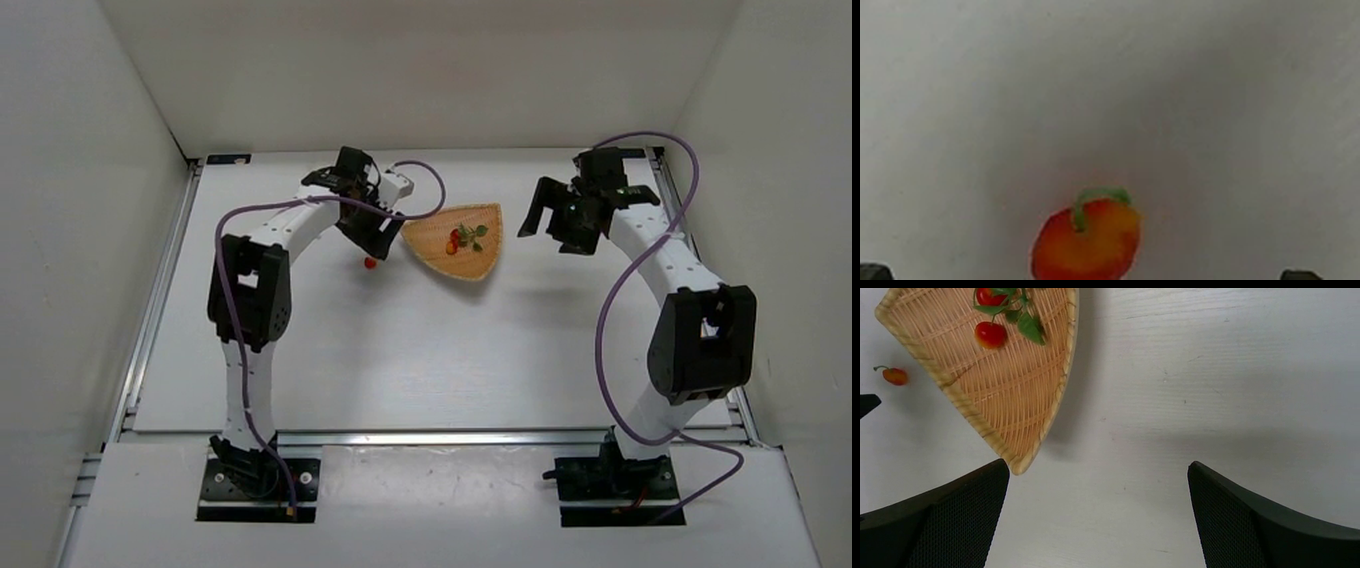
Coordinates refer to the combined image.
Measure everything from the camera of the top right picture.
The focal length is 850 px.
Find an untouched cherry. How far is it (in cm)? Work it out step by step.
Position in the image: (1089, 248)
Edges: (1035, 243), (1141, 243)
Size in the image = 1141 - 1035 = 106 px
True size ≈ 2.4 cm
Distance = focal length * true size / size in the image = 850 * 2.4 / 106 = 19.2 cm
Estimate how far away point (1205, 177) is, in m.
0.195
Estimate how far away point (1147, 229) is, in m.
0.200
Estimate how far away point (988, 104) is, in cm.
18.8
